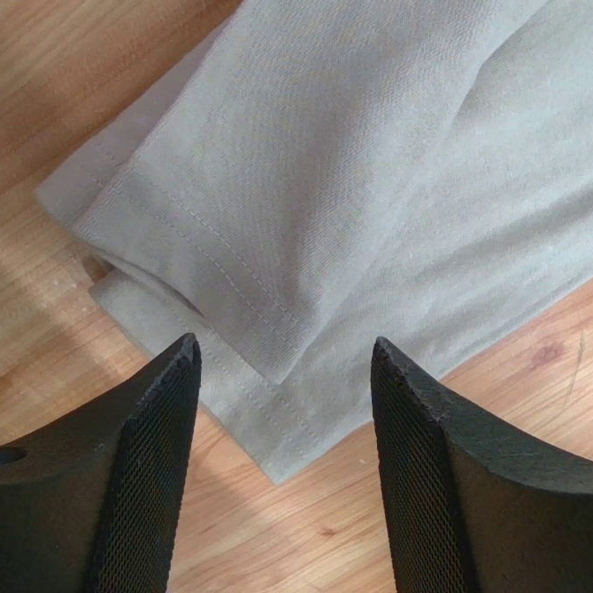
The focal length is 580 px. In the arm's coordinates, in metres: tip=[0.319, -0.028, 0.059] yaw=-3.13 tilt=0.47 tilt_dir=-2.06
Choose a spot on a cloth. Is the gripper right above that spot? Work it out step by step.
Cloth: at (445, 122)
Going straight down, the gripper lands at: (260, 295)
Gap right in the picture ≈ 0.057 m
Gap up in the picture ≈ 0.049 m
Picture right, in the arm's axes = (cos(yaw), sin(yaw)) = (cos(-3.13), sin(-3.13)) = (-1.000, -0.012)
Picture up, in the arm's axes = (-sin(yaw), cos(yaw)) = (0.012, -1.000)
Move = gap right × picture right + gap up × picture up = 0.057 × (-1.000, -0.012) + 0.049 × (0.012, -1.000) = (-0.056, -0.050) m
New position = tip + move = (0.319, -0.028) + (-0.056, -0.050) = (0.263, -0.078) m
Distance to move = √((-0.056)² + (-0.050)²) = 0.075 m
Lined up (within 0.02 m)? 0.075 ≥ 0.02, so no
